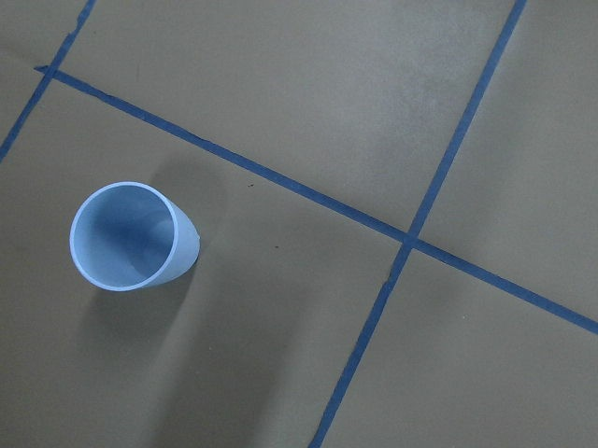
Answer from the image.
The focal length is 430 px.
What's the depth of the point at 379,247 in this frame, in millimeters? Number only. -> 405
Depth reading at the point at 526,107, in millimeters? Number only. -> 418
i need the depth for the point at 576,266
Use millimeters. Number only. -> 395
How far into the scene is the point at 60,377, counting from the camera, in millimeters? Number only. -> 398
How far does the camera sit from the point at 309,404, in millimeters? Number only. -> 387
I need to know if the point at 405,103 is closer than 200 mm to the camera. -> no
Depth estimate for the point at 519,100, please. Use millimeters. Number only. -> 420
